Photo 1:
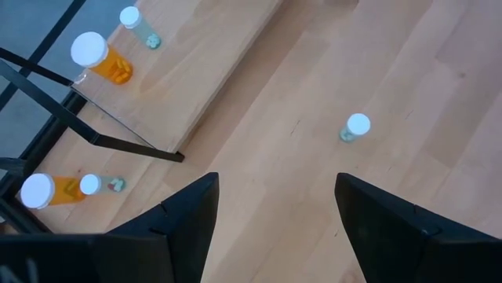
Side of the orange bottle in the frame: left.
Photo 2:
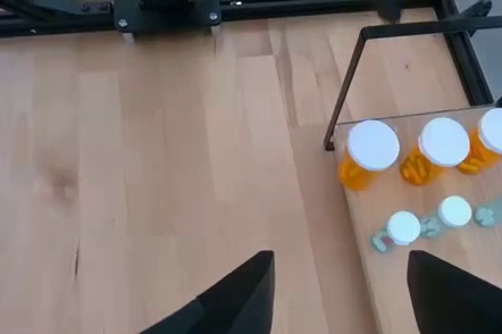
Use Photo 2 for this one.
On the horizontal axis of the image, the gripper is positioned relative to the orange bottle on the left.
